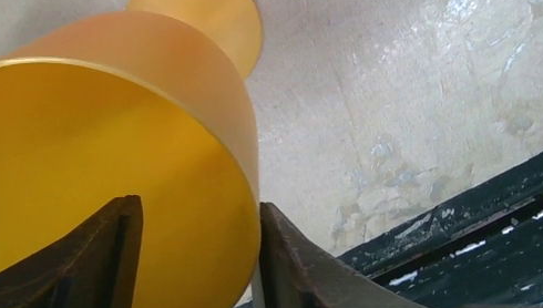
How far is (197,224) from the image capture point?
0.16 meters

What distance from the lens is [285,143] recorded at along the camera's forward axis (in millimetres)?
283

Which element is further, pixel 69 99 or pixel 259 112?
pixel 259 112

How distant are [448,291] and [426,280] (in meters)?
0.02

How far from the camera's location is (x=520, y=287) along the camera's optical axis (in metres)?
0.33

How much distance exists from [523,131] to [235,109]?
22.2 cm

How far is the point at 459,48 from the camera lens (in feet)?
0.85

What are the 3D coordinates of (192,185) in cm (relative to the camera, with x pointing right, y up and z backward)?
(-2.9, -1.1, -17.1)

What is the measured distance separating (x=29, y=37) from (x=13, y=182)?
0.15 metres

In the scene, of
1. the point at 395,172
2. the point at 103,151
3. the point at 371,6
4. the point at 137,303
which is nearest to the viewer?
the point at 137,303

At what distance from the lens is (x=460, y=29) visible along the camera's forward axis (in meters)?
0.26

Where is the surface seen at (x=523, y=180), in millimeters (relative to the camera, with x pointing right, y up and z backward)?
(147, -15, -297)

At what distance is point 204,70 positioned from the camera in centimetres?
11.5

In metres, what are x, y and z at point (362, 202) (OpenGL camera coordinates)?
(0.055, -0.029, -0.302)

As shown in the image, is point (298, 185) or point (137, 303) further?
point (298, 185)

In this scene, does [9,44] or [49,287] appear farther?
[9,44]

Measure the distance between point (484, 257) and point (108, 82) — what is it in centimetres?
26.2

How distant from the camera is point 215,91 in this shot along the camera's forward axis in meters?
0.11

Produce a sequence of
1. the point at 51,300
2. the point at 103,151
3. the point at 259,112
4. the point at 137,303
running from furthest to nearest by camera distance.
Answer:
the point at 259,112
the point at 103,151
the point at 137,303
the point at 51,300

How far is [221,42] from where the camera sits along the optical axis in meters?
0.25

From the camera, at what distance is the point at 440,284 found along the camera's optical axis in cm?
32.8

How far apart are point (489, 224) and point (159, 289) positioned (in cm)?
24.0

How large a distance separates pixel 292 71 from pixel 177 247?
0.14 metres
